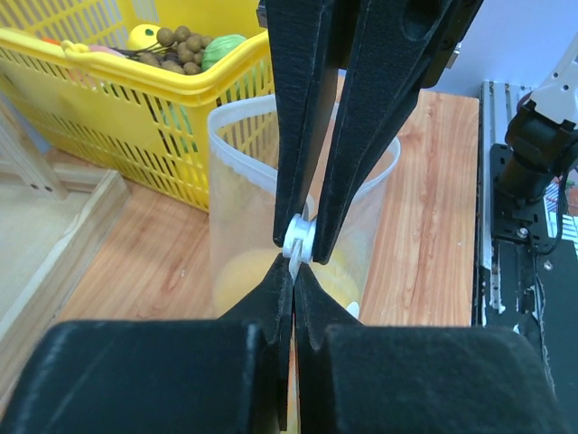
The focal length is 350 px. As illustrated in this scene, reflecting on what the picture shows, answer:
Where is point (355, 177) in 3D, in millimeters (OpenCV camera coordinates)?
(18, -13, 104)

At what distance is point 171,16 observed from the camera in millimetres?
620

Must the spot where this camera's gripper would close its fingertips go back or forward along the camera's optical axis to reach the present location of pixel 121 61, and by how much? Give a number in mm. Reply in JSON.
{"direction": "forward", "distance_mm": 160}

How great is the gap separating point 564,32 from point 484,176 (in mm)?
335

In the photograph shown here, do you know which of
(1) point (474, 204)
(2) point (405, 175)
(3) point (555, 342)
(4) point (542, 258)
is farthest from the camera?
(2) point (405, 175)

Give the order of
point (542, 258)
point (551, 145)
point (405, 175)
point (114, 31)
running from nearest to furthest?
point (551, 145) < point (542, 258) < point (405, 175) < point (114, 31)

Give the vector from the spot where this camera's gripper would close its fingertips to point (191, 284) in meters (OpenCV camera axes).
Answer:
(-0.128, 0.062, 0.292)

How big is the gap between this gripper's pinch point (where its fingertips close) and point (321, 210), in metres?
0.044

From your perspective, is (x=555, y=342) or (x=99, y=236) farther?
(x=99, y=236)

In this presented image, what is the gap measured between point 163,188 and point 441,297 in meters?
0.401

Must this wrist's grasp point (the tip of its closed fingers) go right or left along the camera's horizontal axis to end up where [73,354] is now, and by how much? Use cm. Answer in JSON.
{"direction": "left", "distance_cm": 2.0}

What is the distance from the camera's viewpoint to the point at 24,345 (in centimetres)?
37.7

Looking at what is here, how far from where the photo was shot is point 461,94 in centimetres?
76.0

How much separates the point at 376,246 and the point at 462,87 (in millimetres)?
493

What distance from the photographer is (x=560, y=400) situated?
13.68 inches

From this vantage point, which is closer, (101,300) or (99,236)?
(101,300)

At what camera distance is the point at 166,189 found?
1.670 ft

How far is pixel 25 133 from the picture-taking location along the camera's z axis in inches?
17.61

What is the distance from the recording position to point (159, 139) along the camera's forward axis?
39.9cm

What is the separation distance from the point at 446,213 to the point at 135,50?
1.837 ft

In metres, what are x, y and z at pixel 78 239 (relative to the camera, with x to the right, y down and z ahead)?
(-0.269, 0.024, 0.434)

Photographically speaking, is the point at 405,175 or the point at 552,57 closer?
the point at 405,175

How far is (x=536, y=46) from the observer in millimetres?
651

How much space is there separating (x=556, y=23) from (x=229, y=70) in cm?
64.2

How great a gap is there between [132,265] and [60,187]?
180 millimetres

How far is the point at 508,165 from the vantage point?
49.3cm

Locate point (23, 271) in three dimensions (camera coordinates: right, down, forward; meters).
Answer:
(-0.350, 0.067, 0.451)
